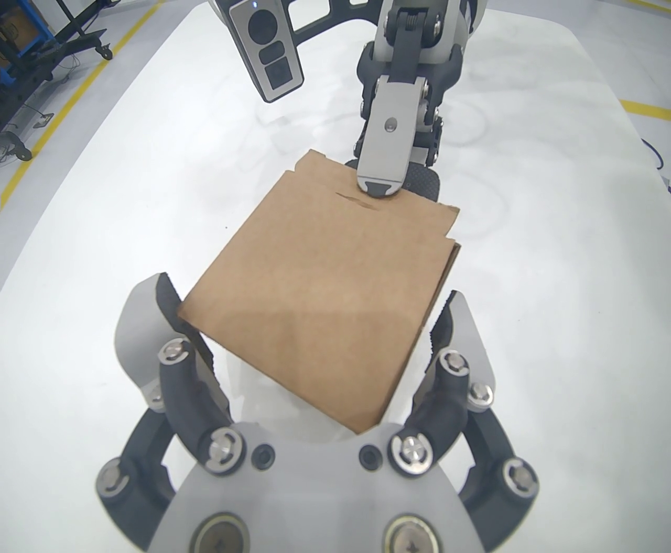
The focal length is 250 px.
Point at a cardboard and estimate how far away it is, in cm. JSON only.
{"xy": [322, 290], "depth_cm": 9.6}
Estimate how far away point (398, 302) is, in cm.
9.6
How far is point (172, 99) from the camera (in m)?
0.274
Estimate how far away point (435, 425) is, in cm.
6.6
